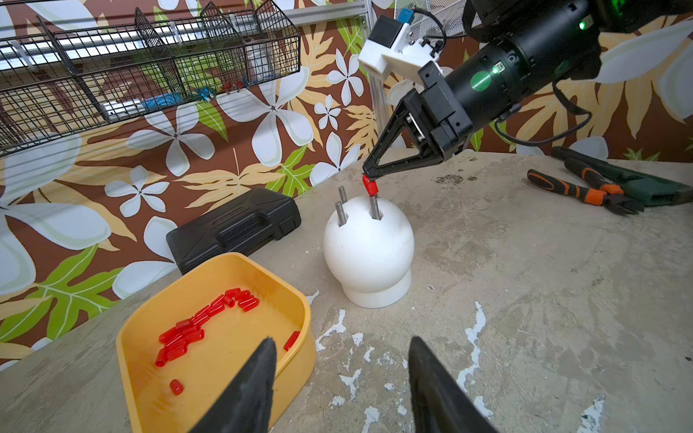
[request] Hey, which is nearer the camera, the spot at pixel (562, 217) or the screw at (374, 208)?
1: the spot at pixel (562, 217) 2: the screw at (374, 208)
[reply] 2
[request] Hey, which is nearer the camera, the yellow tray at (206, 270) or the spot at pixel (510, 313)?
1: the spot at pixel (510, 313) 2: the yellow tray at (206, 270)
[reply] 1
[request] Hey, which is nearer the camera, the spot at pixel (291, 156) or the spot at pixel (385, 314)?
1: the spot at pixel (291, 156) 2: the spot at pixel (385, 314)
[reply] 2
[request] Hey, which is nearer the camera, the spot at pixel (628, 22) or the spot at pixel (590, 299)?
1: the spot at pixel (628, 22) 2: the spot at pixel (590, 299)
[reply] 1
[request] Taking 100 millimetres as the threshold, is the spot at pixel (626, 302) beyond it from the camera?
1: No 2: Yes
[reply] 2
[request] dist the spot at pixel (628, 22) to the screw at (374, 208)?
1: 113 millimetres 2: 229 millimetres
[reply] 2
